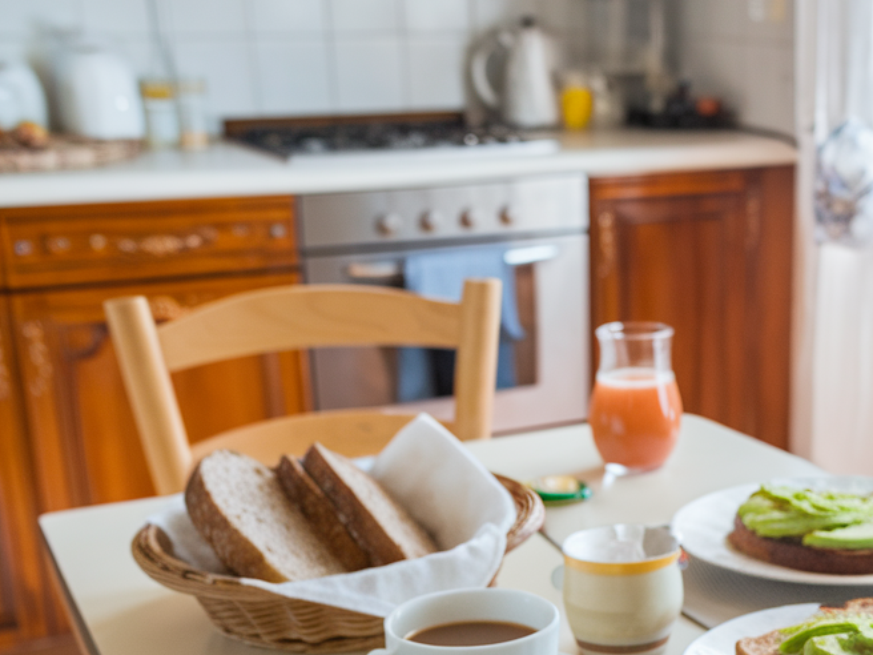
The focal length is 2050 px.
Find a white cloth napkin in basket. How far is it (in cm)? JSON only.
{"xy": [427, 499], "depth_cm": 142.9}
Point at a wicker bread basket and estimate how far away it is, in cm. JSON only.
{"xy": [284, 613], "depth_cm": 127.0}
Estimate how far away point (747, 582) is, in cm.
142.3
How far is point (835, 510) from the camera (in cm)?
143.2
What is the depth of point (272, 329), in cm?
181.5
